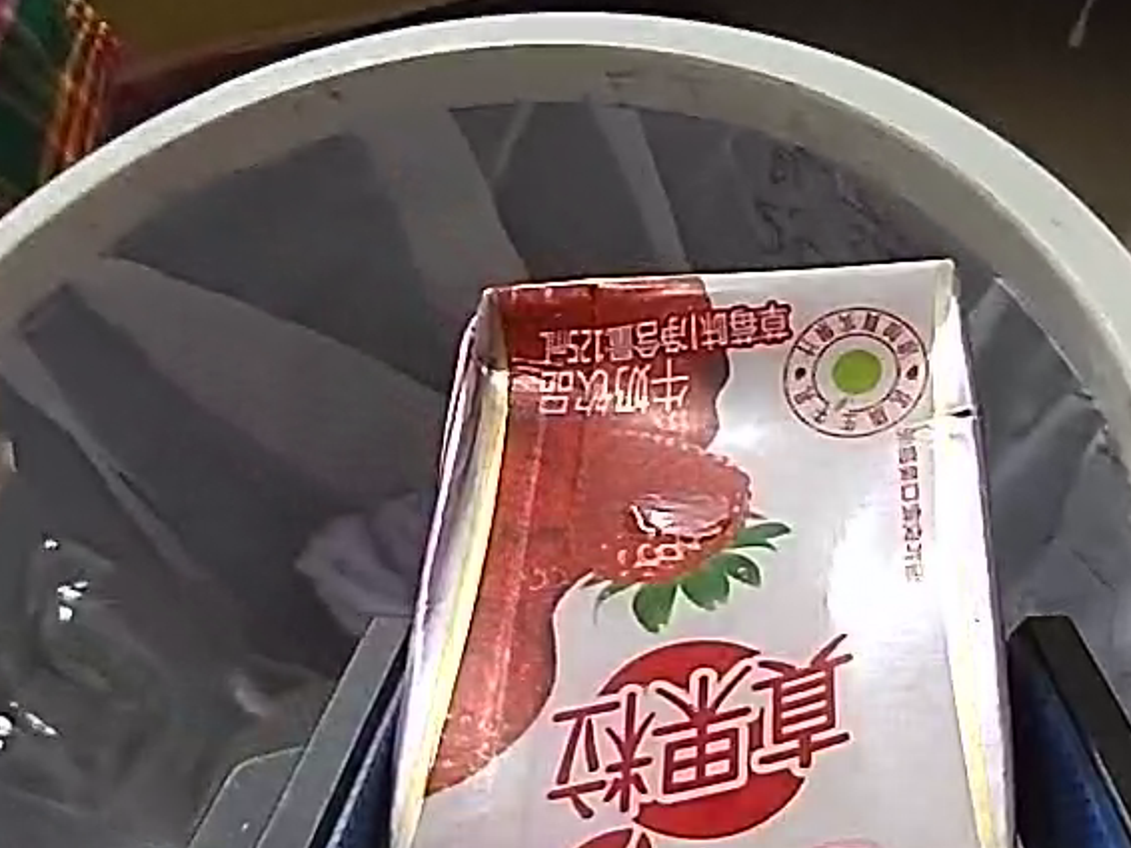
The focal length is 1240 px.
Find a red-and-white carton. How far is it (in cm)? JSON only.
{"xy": [698, 781], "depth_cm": 9.2}
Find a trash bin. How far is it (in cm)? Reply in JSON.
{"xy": [232, 311], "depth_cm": 24.9}
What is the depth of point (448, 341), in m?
0.275
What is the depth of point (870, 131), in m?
0.207
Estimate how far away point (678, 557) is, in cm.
10.7
